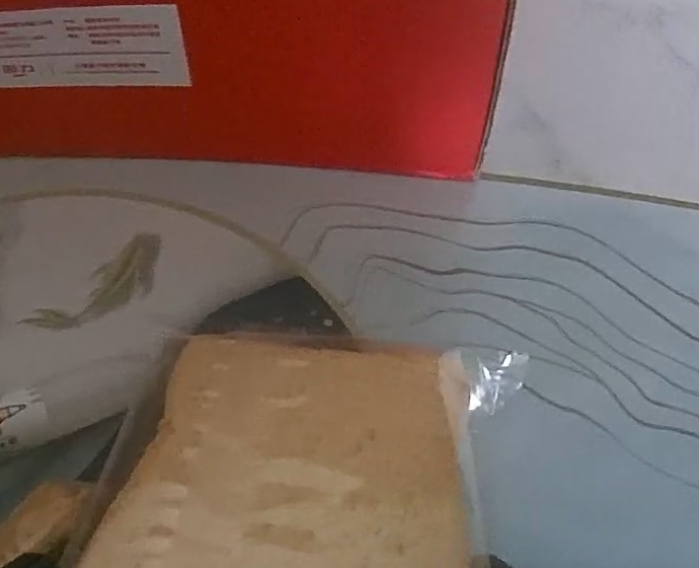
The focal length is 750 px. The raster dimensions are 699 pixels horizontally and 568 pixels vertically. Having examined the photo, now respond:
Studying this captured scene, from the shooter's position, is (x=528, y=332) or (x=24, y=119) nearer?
(x=528, y=332)

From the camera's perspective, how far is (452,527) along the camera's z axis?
12.9 cm

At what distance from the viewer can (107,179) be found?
26.8cm

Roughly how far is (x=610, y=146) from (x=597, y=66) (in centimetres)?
5.5

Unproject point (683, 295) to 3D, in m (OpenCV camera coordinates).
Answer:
(0.116, 0.001, 0.244)

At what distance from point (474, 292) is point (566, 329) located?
0.03 metres

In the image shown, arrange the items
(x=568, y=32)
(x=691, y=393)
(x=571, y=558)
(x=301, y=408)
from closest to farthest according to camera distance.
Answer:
1. (x=301, y=408)
2. (x=571, y=558)
3. (x=691, y=393)
4. (x=568, y=32)

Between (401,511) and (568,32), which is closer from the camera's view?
(401,511)

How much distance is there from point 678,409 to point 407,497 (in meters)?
0.12

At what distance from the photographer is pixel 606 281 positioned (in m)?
0.25

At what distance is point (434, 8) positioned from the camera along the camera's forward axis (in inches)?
8.20

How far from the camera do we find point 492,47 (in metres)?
0.22

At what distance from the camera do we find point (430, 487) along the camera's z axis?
0.450ft

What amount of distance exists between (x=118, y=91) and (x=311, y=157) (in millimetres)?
72

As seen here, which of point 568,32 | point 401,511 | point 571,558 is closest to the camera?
point 401,511

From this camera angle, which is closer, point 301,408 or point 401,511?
point 401,511

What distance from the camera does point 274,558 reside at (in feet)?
0.40

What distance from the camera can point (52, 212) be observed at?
0.846ft

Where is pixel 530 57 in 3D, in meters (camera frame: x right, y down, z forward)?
(0.081, -0.102, 0.320)

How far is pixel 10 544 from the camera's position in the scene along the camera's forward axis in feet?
0.53

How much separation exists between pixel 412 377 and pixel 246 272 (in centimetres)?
9.7

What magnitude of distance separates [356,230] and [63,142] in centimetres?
11.5

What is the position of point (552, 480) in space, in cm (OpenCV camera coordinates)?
(5.8, 5.4, 20.3)
